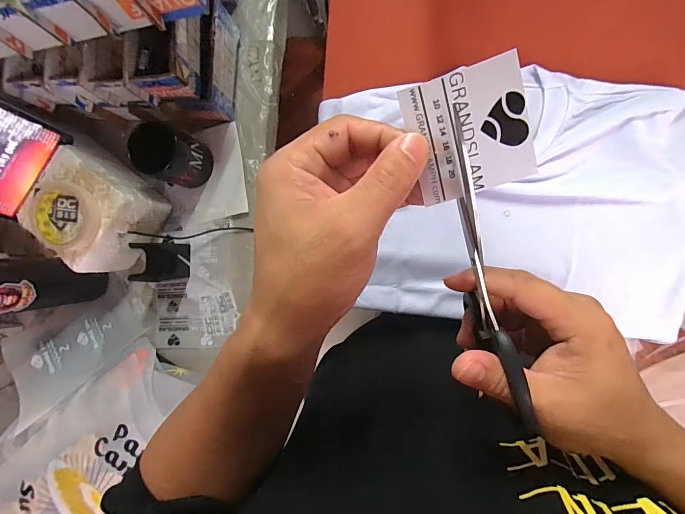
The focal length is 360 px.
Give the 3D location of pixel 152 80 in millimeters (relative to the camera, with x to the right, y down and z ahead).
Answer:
(-245, -228, 460)

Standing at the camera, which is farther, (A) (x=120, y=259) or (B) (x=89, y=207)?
(A) (x=120, y=259)

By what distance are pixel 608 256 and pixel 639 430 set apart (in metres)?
0.242

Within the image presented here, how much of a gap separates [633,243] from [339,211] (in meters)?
0.370

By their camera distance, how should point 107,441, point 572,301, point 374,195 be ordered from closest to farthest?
1. point 374,195
2. point 572,301
3. point 107,441

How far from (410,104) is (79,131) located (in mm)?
667

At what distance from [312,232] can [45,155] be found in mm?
583

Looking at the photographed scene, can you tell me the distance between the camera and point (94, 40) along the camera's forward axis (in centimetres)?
46.8

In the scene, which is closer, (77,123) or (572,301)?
(572,301)

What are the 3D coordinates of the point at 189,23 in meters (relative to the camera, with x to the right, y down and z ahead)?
(-0.206, -0.314, 0.481)

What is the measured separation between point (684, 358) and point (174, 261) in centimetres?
144.7

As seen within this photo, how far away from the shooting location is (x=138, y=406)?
1.486 feet

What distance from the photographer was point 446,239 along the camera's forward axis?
1.345 ft

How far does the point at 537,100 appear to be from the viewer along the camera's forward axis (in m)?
0.383

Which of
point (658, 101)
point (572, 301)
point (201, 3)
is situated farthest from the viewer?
point (201, 3)

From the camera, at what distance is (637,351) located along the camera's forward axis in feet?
3.627

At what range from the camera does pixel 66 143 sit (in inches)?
21.03

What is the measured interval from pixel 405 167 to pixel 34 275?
0.832 meters

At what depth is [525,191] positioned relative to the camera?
0.392 m

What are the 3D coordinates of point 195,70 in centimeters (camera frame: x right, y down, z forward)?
(-20.5, -26.1, 49.9)

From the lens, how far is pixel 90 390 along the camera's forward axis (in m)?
0.502

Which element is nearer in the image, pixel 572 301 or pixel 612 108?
pixel 572 301

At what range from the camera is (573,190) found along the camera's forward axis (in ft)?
1.255
